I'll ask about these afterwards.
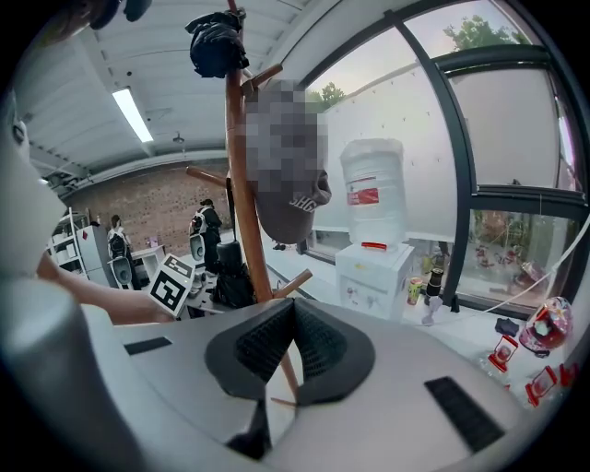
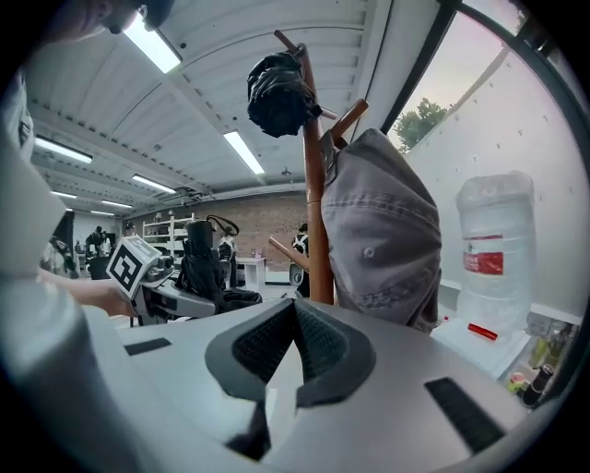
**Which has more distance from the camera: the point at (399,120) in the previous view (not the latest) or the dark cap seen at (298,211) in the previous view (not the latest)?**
point at (399,120) in the previous view (not the latest)

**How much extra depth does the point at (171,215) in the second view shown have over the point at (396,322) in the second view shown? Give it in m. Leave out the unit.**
3.439

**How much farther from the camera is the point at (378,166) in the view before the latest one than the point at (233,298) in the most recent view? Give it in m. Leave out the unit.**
0.206

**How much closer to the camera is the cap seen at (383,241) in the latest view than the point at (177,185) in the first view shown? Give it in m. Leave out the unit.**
2.314

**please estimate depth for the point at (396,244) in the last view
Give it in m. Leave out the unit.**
0.076

